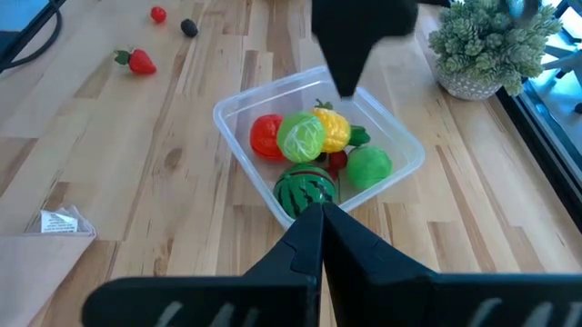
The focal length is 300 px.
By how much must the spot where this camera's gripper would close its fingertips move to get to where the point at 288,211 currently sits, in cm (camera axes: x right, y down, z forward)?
(-1.5, 2.4, 16.6)

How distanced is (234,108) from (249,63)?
0.190 m

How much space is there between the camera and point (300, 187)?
0.274 m

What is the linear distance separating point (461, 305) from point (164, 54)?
1.780 feet

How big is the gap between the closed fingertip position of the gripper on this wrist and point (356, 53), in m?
0.149

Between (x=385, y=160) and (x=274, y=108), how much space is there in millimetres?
165

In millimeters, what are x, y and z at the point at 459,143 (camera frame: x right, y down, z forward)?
(244, -31, 429)

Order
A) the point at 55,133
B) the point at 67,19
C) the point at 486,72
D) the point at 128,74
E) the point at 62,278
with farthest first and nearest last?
the point at 67,19 > the point at 128,74 > the point at 486,72 > the point at 55,133 > the point at 62,278

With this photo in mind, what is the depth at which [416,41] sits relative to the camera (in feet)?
1.947

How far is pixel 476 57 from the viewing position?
39.8 centimetres

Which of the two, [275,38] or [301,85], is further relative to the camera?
[275,38]

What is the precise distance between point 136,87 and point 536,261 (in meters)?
0.559

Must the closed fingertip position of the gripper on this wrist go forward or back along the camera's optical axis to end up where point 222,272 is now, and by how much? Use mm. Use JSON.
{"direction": "forward", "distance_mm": 177}

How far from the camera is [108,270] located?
0.275 metres

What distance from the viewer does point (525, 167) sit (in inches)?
16.30

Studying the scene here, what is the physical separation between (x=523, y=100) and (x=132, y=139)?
1.953 ft

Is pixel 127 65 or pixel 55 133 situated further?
pixel 127 65

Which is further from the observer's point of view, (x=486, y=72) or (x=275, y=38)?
(x=275, y=38)

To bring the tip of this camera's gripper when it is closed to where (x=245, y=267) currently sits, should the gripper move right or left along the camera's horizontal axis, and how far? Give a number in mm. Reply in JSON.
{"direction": "left", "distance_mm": 58}

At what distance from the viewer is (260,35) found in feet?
1.787

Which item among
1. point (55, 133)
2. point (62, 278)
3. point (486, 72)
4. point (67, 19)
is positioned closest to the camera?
point (62, 278)

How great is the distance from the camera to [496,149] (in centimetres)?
43.1

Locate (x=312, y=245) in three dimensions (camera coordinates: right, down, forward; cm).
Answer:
(0.5, 1.9, 7.1)

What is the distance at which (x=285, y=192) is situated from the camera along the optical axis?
10.97 inches

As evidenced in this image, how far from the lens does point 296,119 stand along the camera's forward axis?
0.952ft

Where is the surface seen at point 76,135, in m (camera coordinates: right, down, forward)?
(-0.270, -0.037, 0.364)

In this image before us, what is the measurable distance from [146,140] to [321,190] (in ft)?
0.783
